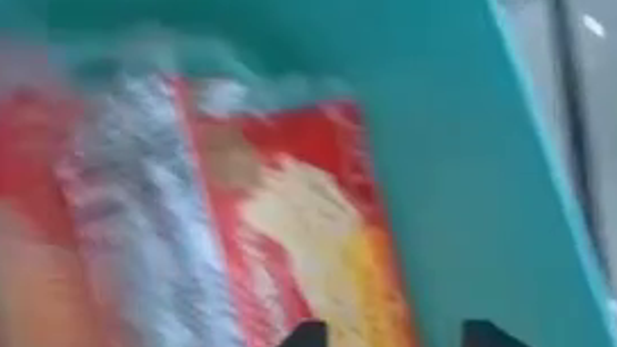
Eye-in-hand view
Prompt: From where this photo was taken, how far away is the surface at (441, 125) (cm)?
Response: About 24.7 cm.

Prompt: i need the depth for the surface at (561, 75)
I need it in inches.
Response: Roughly 62.9 in.

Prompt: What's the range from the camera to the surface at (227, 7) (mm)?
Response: It's 290 mm away.

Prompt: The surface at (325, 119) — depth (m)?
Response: 0.281 m from the camera.

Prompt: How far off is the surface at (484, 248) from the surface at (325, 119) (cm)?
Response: approx 8.0 cm

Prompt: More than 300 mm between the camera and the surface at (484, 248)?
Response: no

